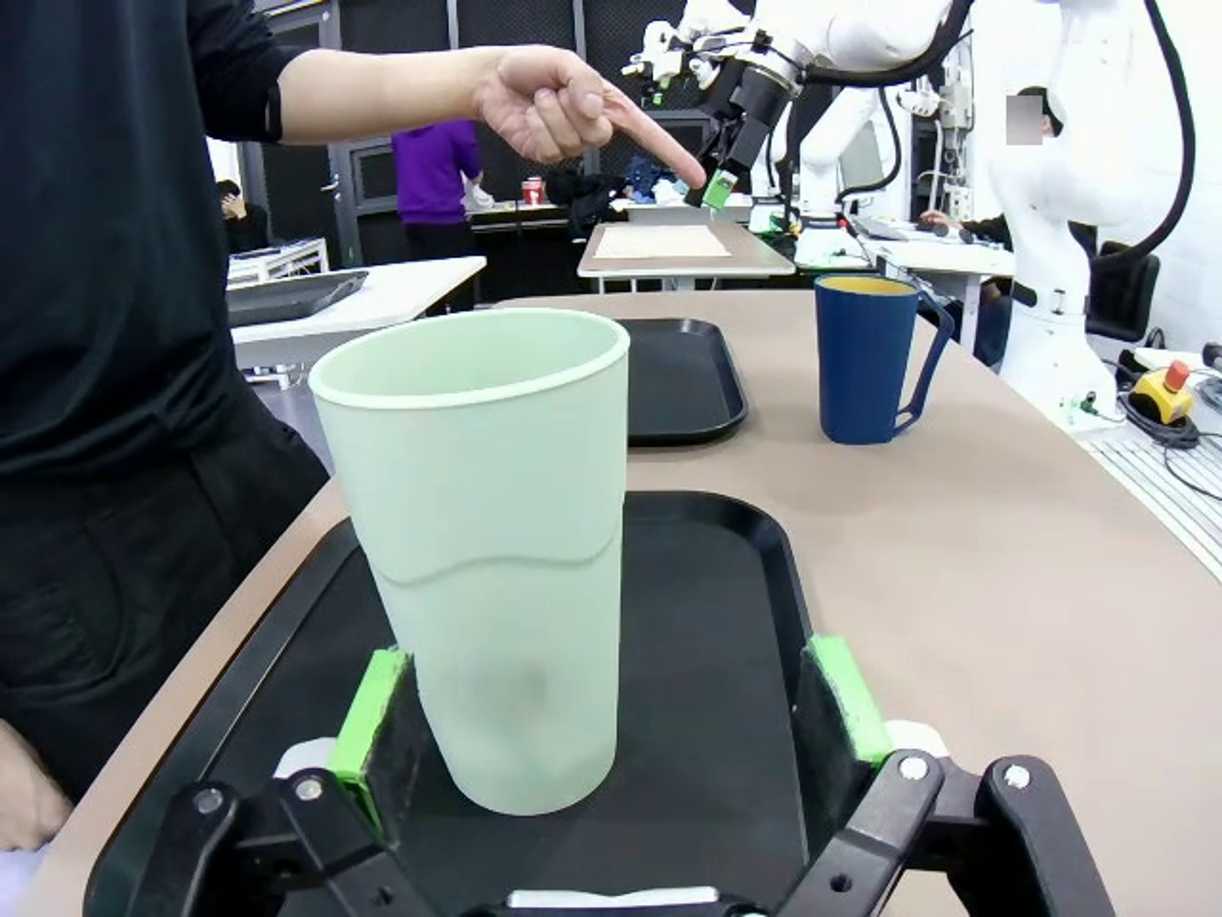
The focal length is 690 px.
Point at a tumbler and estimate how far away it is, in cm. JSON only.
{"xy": [497, 574], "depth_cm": 17.2}
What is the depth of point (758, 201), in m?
2.436
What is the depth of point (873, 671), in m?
0.283
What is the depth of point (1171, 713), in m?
0.224
